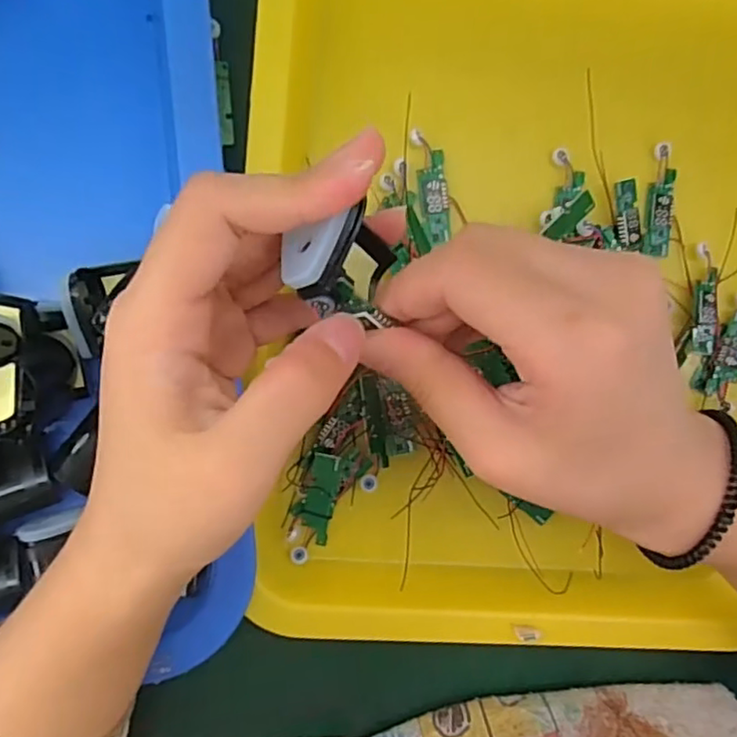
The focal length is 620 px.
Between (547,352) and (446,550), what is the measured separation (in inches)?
6.37

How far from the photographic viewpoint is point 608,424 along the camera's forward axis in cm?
15.3

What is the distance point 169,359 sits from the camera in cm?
15.5

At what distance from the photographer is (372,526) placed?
0.282 meters

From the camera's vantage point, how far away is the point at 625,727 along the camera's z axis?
0.255 meters

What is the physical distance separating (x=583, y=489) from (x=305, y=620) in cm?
14.6

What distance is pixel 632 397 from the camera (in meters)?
0.153

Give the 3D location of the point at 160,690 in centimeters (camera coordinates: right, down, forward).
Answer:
(-9.1, 14.3, 27.7)

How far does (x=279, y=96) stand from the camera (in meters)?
0.254

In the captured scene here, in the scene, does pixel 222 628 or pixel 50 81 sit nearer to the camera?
pixel 222 628

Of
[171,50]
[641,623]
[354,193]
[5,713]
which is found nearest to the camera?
[354,193]

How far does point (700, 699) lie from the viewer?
0.277 m

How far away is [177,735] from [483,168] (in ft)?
0.954

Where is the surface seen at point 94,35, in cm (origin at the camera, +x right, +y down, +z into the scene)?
(-11.7, -14.3, 27.8)

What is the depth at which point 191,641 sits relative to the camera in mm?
248

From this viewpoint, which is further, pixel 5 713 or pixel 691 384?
pixel 691 384

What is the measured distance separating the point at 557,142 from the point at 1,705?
0.302 m

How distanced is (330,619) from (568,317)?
0.592 feet

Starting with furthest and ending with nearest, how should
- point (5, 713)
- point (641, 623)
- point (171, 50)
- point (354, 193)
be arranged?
point (641, 623) → point (171, 50) → point (5, 713) → point (354, 193)

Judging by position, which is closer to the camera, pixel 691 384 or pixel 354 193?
pixel 354 193

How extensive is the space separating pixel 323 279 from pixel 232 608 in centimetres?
15.3

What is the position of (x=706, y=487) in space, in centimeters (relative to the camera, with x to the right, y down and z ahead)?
(10.3, 3.6, 18.4)

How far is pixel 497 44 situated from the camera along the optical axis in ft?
0.969
